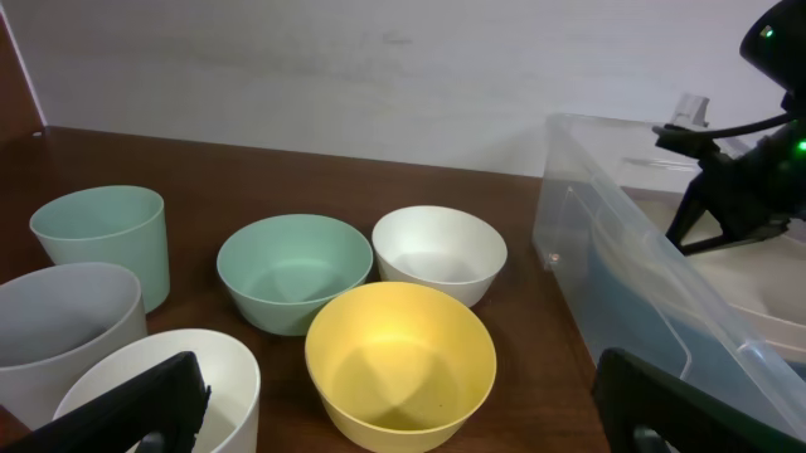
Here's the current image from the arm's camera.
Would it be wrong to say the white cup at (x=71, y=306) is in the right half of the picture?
yes
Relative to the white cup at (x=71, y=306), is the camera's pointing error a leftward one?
no
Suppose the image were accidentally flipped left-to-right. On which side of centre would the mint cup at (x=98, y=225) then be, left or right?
right
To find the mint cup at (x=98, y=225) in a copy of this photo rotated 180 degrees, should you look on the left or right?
right
